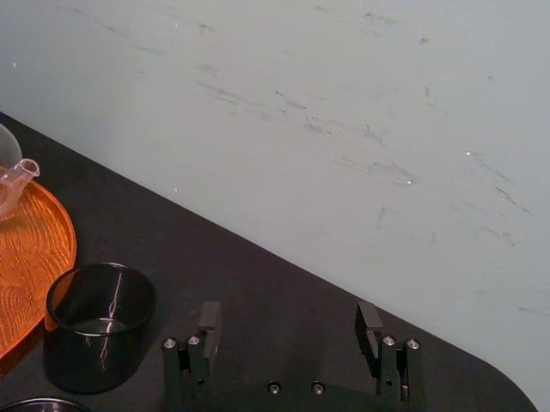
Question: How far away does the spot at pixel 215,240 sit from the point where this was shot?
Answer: 43.0 centimeters.

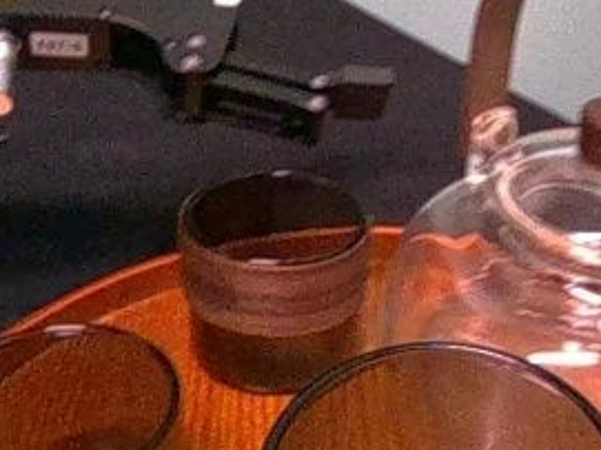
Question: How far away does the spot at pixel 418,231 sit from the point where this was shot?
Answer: 30.2 centimeters.

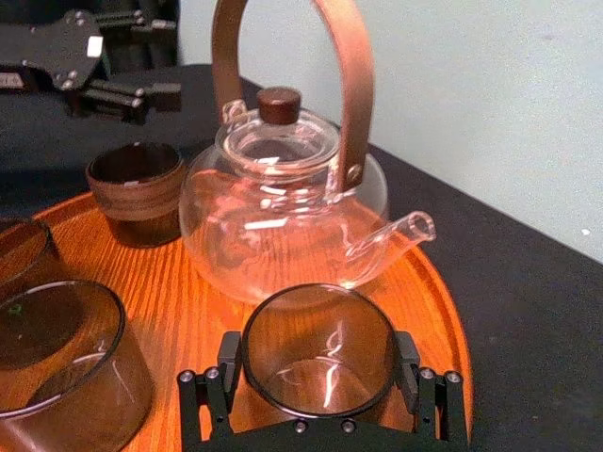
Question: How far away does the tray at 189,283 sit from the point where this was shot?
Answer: 27.0 centimeters.

